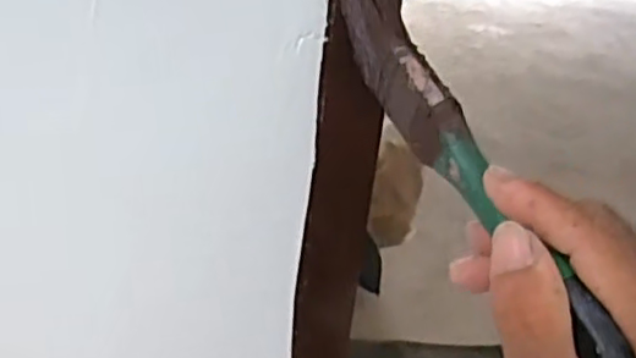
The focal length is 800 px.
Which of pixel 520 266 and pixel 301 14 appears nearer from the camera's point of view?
pixel 520 266

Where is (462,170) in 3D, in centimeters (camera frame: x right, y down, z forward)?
(5.4, -0.3, 29.9)

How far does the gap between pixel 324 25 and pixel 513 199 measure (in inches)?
4.75

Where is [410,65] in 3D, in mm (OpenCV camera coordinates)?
(36, -45, 314)

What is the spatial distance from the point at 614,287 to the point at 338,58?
15.8 centimetres

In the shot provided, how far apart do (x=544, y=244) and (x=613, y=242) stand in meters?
0.022

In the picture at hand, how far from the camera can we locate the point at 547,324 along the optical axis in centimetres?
25.5

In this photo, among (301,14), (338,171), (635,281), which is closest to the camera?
(635,281)

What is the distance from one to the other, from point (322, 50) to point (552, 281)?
0.487 feet

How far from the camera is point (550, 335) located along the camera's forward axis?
0.837ft

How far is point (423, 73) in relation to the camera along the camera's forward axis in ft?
1.020

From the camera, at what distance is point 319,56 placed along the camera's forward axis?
352mm

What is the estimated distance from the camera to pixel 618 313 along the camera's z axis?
0.255 m

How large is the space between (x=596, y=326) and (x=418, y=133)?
10.3 centimetres

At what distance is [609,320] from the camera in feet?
0.841

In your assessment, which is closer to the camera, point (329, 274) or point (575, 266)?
point (575, 266)

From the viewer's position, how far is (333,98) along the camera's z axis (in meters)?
0.363

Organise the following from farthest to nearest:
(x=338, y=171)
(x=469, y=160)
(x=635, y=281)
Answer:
(x=338, y=171), (x=469, y=160), (x=635, y=281)

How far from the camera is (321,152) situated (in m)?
0.373

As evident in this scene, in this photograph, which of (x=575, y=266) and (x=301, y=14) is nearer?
(x=575, y=266)

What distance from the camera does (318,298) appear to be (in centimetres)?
41.4

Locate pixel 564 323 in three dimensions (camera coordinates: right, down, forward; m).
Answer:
(0.080, 0.047, 0.258)

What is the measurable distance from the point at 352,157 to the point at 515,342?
0.476 ft
